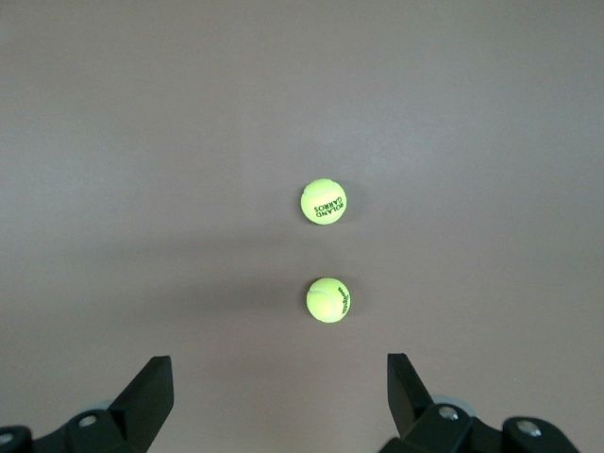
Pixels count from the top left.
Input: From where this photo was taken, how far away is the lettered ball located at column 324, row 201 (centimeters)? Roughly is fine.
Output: about 52 cm
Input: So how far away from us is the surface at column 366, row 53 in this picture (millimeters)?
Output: about 551 mm
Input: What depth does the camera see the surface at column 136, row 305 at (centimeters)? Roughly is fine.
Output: about 61 cm
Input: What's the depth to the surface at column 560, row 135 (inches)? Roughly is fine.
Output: about 22 in
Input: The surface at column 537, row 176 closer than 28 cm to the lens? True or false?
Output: false
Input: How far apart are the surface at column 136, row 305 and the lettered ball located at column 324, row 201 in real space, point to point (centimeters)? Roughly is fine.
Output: about 36 cm
